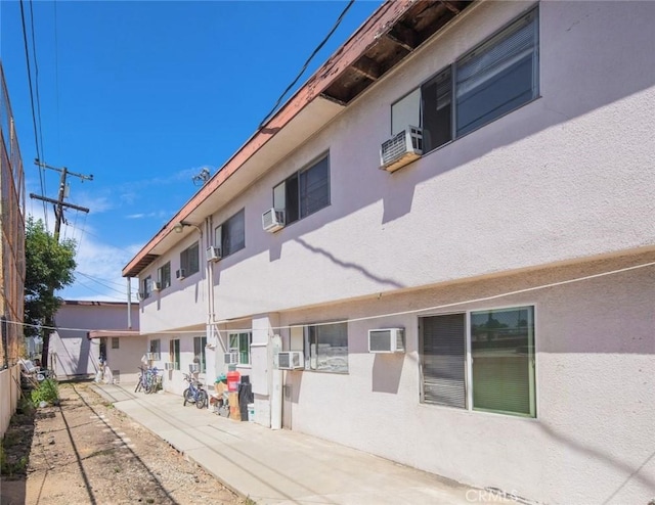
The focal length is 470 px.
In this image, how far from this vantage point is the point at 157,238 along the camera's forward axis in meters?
15.8

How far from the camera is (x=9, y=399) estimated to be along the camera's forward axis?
9906 millimetres

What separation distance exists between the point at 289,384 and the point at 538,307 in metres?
5.68

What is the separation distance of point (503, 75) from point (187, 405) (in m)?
12.2

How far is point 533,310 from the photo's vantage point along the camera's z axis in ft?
14.9

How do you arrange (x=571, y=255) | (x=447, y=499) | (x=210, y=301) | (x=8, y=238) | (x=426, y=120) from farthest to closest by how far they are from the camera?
(x=210, y=301), (x=8, y=238), (x=426, y=120), (x=447, y=499), (x=571, y=255)

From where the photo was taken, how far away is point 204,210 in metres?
12.3

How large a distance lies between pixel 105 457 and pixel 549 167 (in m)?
7.61

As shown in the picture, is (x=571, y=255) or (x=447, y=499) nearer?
(x=571, y=255)

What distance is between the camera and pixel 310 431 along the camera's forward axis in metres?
8.22

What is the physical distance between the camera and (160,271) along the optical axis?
18.3m

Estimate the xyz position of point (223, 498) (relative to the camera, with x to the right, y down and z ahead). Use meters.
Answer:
(-1.19, 2.82, 5.35)

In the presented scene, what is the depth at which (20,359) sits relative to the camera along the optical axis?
13.3 meters

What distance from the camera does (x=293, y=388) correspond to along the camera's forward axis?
8.87m

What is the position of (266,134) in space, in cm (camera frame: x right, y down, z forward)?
(-107, -208, 823)

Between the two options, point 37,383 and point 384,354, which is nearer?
point 384,354

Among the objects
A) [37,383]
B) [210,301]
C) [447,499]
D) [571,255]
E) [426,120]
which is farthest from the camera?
[37,383]

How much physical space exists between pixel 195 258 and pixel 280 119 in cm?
758

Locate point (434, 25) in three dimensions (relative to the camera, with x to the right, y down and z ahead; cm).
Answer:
(123, -261, 536)

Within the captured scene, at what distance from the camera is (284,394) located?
916 centimetres

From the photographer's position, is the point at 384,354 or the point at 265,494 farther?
the point at 384,354

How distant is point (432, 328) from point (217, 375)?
27.5 feet

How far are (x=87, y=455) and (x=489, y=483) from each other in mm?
6352
